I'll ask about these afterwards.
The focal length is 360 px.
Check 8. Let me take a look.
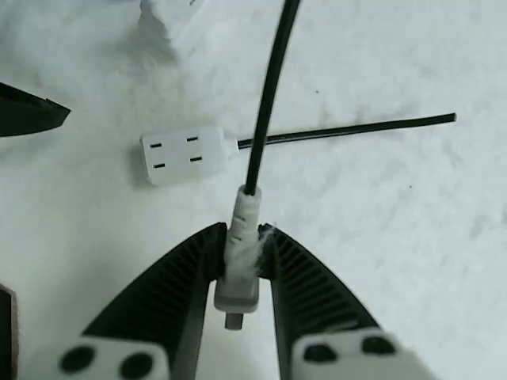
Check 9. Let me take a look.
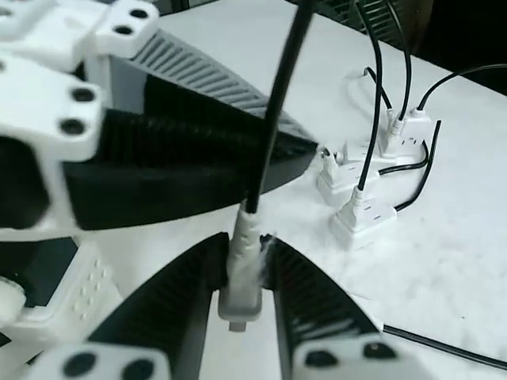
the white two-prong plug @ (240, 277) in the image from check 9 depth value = 12.2 centimeters
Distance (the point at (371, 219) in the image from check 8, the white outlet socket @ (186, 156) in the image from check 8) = 12.1 centimeters
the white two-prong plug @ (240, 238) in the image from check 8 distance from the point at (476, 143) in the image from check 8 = 18.0 centimeters
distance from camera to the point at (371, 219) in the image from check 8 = 22.2 centimeters
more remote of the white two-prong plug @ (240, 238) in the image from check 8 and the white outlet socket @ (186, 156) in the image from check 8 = the white outlet socket
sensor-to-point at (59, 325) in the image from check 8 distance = 22.1 centimeters
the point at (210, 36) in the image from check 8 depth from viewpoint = 23.5 centimeters
